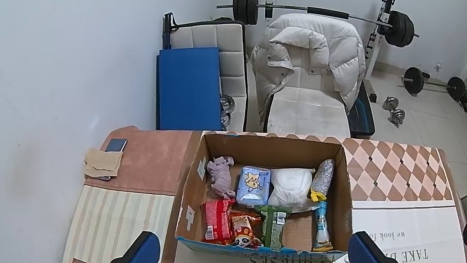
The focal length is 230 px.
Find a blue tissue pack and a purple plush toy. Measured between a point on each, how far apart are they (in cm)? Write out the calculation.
Blue tissue pack: pixel (253, 186), depth ≈ 54.2 cm
Purple plush toy: pixel (222, 174), depth ≈ 54.4 cm
Offset across the image ≈ 7.9 cm
Depth offset = 54.4 − 54.2 = 0.2 cm
Straight-line distance = √(offset across the image² + depth offset²) = √(7.9² + 0.2²) = 7.9 cm
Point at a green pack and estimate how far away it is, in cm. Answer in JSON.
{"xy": [272, 224], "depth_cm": 46.6}
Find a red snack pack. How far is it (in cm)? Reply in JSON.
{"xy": [217, 221], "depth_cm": 48.7}
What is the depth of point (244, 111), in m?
1.15
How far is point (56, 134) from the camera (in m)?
0.45
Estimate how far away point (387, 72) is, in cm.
211.1
